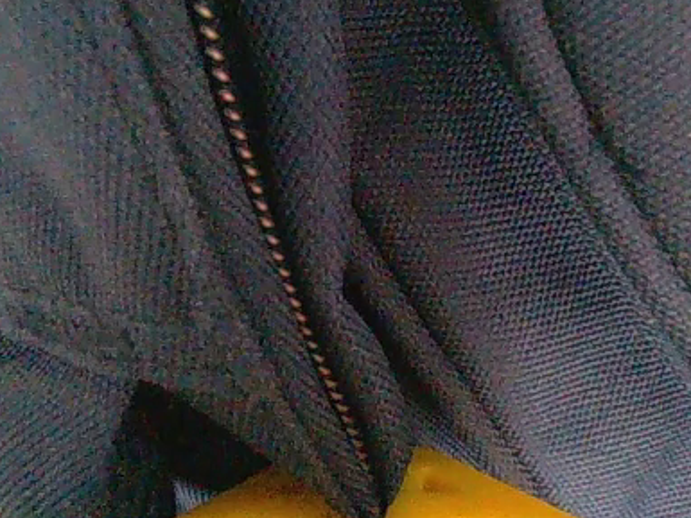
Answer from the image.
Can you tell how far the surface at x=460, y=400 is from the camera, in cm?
9.4 cm from the camera.
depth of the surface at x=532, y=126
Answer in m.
I'd estimate 0.081 m.
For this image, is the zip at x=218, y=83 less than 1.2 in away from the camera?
No
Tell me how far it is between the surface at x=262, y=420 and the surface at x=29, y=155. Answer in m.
The distance is about 0.034 m.
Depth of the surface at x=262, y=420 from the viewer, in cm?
The camera is 7.3 cm from the surface at x=262, y=420.
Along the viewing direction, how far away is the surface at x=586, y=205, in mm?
Maybe 83 mm.
